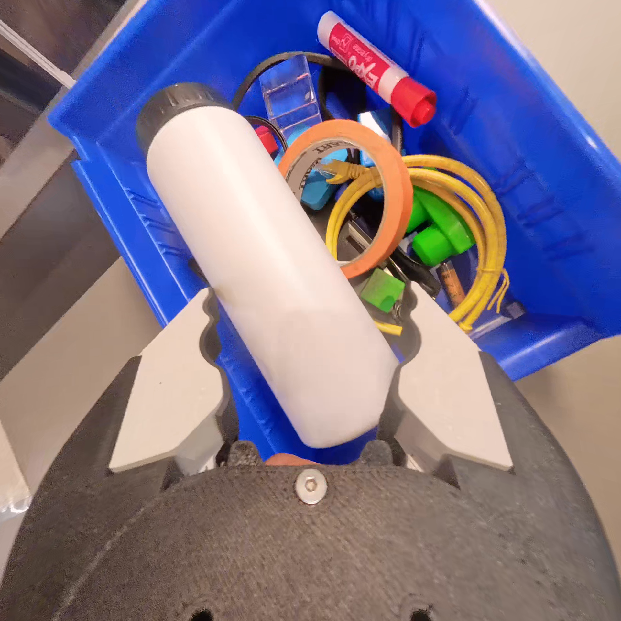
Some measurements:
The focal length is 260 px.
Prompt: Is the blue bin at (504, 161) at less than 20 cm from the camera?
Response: yes

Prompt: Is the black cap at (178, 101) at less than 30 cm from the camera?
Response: yes

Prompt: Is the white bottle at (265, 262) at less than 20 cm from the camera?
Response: yes

